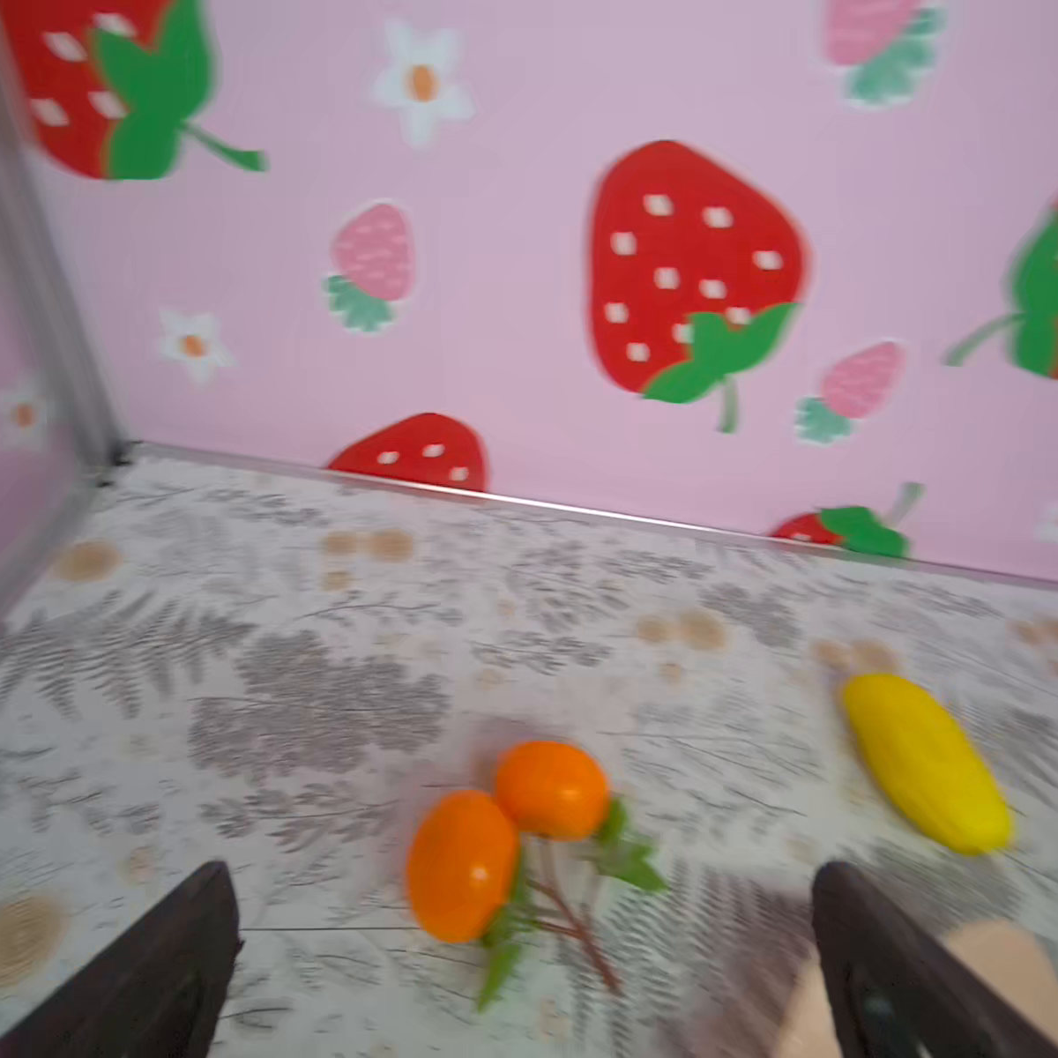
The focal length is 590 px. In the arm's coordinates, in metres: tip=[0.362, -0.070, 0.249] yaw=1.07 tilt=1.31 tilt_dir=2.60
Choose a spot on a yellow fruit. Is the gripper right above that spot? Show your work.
Yellow fruit: pixel (927, 765)
Spot straight below the gripper: below the image
Offset right in the image ≈ 0.265 m
Offset up in the image ≈ 0.142 m
Image right, in the arm's axes = (cos(yaw), sin(yaw)) = (cos(1.07), sin(1.07)) = (0.480, 0.877)
Image up, in the arm's axes = (-sin(yaw), cos(yaw)) = (-0.877, 0.480)
Move = offset right × image right + offset up × image up = 0.265 × (0.480, 0.877) + 0.142 × (-0.877, 0.480) = (0.003, 0.301) m
Target = tip + move = (0.362, -0.070) + (0.003, 0.301) = (0.365, 0.231) m
Distance to move = √(0.003² + 0.301²) = 0.301 m
Lined up (within 0.02 m)? 0.301 ≥ 0.02, so no
